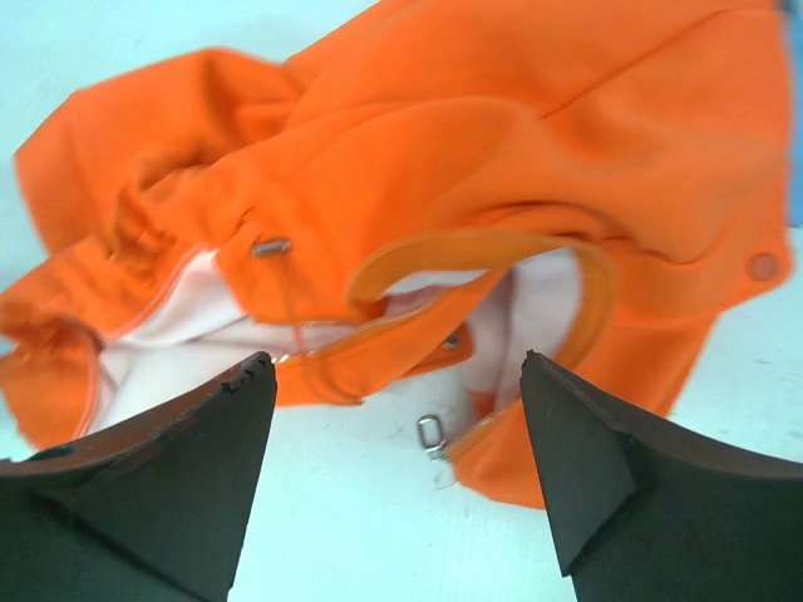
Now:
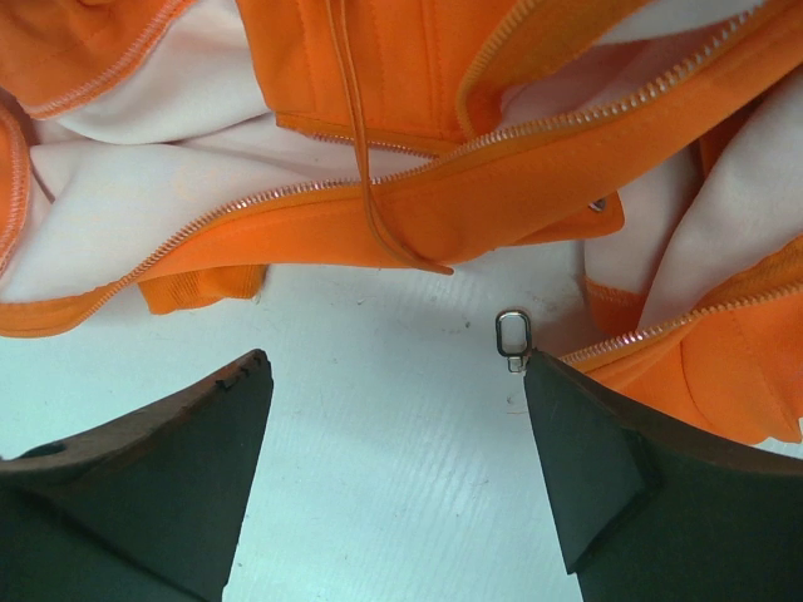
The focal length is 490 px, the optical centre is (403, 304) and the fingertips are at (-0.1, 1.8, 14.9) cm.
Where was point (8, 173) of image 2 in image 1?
[85, 373]
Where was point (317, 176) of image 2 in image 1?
[281, 351]
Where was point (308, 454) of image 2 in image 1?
[303, 543]
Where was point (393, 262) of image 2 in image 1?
[330, 400]
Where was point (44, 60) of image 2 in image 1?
[113, 306]
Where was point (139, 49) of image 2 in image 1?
[167, 288]
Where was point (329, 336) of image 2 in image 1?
[308, 453]
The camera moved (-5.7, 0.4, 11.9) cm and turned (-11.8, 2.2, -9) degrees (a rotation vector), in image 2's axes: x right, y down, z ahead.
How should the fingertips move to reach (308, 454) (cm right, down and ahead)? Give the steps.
Match in image 1: (303, 543)
Lens distortion: small
With the camera's turn undone = (303, 543) rotated by (11.8, -2.2, 9) degrees = (265, 412)
Parallax in x = 265 - 308 = -43 px
Pixels from centre = 265 - 403 = -138 px
Depth = (focal length * move right - pixels from centre * move ahead) / parallax = (490 * (-5.7) - (-138) * 11.9) / (-43) = (-2793 - (-1642.2)) / (-43) = -1150.8 / (-43) = 26.8 cm
Right of the camera = (x - centre x) * depth / focal length = (308 - 403) * 26.8 / 490 = -5.2 cm
Down from the camera = (y - centre y) * depth / focal length = (454 - 304) * 26.8 / 490 = 8.2 cm
From the fingertips = (right, down, depth) - fingertips = (-5.2, 8.2, 26.8) - (-0.1, 1.8, 14.9) = (-5.1, 6.4, 11.9) cm
Between the fingers? no
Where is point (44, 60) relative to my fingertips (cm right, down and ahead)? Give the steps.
Match in image 1: (113, 306)
Lens distortion: small
With the camera's turn undone = (113, 306) rotated by (11.8, -2.2, 9) degrees = (89, 153)
Parallax in y = 153 - 60 = 93 px
Pixels from centre = 153 - 304 = -151 px
Depth = (focal length * move down - pixels from centre * move ahead) / parallax = (490 * 0.4 - (-151) * 11.9) / 93 = (196 - (-1796.9)) / 93 = 1992.9 / 93 = 21.4 cm
Right of the camera: about -15.9 cm
Down from the camera: about -10.7 cm
From the fingertips = (right, down, depth) - fingertips = (-15.9, -10.7, 21.4) - (-0.1, 1.8, 14.9) = (-15.8, -12.5, 6.5) cm
Between the fingers? no
